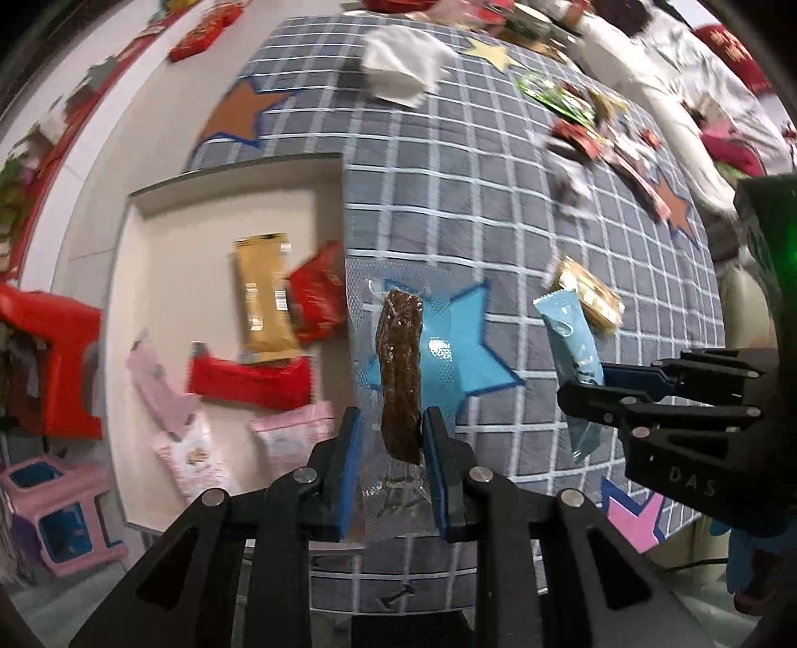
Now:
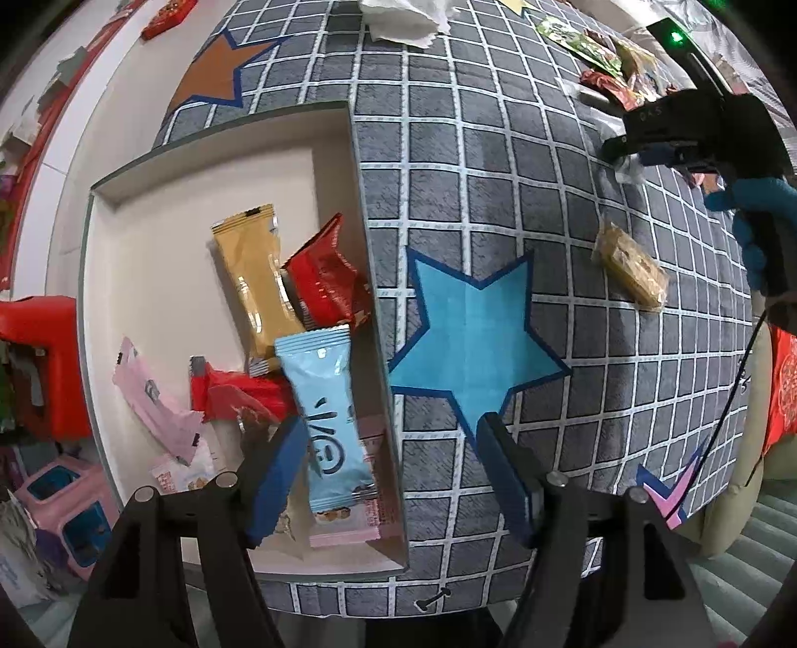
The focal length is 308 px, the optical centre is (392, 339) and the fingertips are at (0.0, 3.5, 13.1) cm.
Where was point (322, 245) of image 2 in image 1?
[316, 265]
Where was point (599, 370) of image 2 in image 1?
[552, 382]
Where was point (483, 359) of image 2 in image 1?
[441, 366]
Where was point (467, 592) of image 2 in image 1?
[431, 593]
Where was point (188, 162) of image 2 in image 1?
[215, 188]
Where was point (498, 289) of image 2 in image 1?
[455, 309]
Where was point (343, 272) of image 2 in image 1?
[330, 287]
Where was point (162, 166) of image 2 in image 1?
[192, 188]
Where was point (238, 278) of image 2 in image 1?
[247, 285]
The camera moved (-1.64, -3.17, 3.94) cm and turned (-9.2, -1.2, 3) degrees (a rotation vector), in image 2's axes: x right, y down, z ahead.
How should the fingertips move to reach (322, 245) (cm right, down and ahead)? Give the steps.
Match in image 1: (316, 265)
Lens distortion: small
With the camera's turn undone = (316, 265) rotated by (9.2, 1.2, -3) degrees = (314, 215)
Disparity in y = 215 - 245 = -30 px
Pixels from centre = 215 - 339 = -124 px
Depth = (focal length × move down - pixels from centre × move ahead) / disparity = (308 × (-3.17) - (-124) × 3.94) / (-30) = (-976.36 - (-488.56)) / (-30) = -487.8 / (-30) = 16.3 cm
Right of the camera ≈ -3.9 cm
Down from the camera ≈ -5.2 cm
Offset = (right, down, depth) - fingertips = (-3.9, -5.2, 16.3) - (0.0, 3.5, 13.1) = (-3.9, -8.7, 3.2) cm
Between the fingers? no
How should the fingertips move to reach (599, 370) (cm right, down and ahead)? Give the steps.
Match in image 1: (552, 382)
Lens distortion: significant, but it mostly cancels in the depth
With the camera's turn undone = (552, 382) rotated by (9.2, 1.2, -3) degrees = (560, 324)
Disparity in y = 324 - 370 = -46 px
Pixels from centre = 324 - 339 = -15 px
Depth = (focal length × move down - pixels from centre × move ahead) / disparity = (308 × (-3.17) - (-15) × 3.94) / (-46) = (-976.36 - (-59.1)) / (-46) = -917.26 / (-46) = 19.9 cm
Right of the camera ≈ 16.0 cm
Down from the camera ≈ 2.4 cm
Offset = (right, down, depth) - fingertips = (16.0, 2.4, 19.9) - (0.0, 3.5, 13.1) = (16.0, -1.1, 6.8) cm
Between the fingers? no
